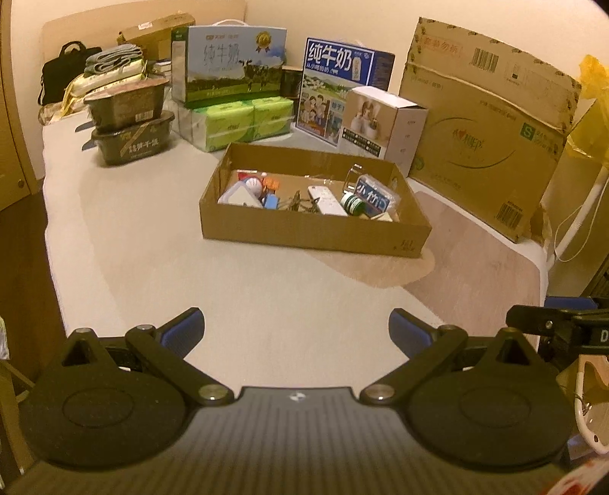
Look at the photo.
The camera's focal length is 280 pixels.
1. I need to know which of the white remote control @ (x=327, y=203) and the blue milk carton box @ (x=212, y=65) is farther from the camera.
The blue milk carton box.
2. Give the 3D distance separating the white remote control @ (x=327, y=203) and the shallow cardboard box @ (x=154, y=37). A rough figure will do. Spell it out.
One thousand three hundred thirty-seven millimetres.
